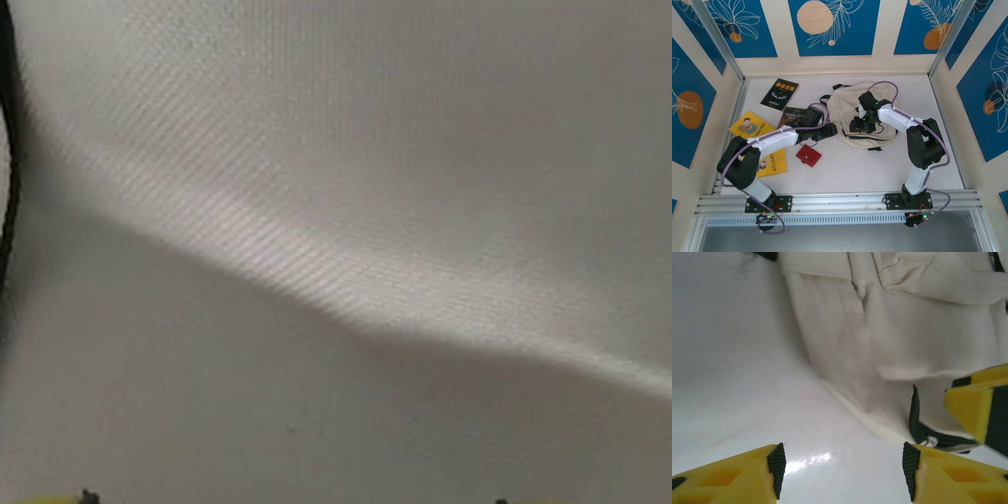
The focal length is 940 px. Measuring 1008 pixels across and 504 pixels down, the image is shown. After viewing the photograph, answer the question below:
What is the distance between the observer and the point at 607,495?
13.1cm

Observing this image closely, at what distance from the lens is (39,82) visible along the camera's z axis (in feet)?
0.429

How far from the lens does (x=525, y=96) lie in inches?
4.50

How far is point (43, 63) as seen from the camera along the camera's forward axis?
0.129m

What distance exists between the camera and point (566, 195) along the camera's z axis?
117 mm

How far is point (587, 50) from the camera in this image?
0.110 m
